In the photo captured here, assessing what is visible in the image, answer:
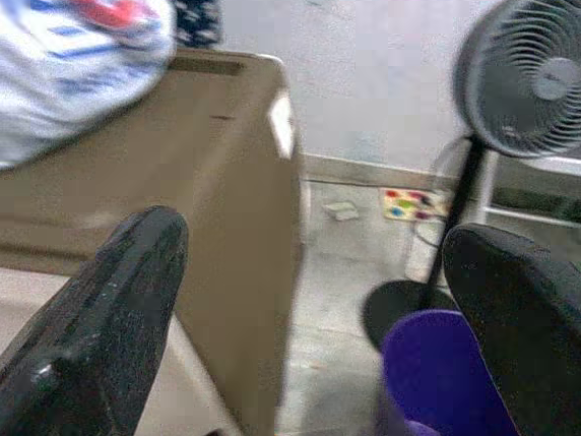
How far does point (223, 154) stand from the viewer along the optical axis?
290 millimetres

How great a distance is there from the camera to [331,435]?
2.833 feet

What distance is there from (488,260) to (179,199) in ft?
0.63

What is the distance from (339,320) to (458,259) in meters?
1.03

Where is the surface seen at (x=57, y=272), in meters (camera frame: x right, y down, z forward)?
(-0.102, 0.024, 0.182)

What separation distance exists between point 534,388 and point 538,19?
693mm

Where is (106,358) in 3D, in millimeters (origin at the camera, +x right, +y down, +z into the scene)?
(-27, 20, 60)

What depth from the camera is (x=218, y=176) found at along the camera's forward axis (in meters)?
0.27

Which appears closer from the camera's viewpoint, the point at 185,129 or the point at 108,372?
the point at 108,372

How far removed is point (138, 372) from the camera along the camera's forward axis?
73mm

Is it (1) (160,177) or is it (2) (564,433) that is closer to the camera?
(2) (564,433)

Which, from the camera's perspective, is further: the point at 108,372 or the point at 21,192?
the point at 21,192

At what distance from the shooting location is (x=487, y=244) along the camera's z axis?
3.34 inches

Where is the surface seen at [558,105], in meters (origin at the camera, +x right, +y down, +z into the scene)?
(0.422, -0.178, 0.644)

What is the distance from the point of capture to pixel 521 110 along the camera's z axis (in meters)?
0.66

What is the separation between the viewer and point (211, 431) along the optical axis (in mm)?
250

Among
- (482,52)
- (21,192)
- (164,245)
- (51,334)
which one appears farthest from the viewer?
(482,52)

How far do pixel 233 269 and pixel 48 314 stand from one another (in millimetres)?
216

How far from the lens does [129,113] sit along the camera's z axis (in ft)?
1.18

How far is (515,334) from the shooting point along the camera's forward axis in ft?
0.24

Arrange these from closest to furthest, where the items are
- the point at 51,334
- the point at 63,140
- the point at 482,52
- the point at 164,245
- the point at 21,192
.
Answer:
the point at 51,334, the point at 164,245, the point at 21,192, the point at 63,140, the point at 482,52

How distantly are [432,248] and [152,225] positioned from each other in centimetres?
135.6

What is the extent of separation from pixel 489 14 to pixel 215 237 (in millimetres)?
613
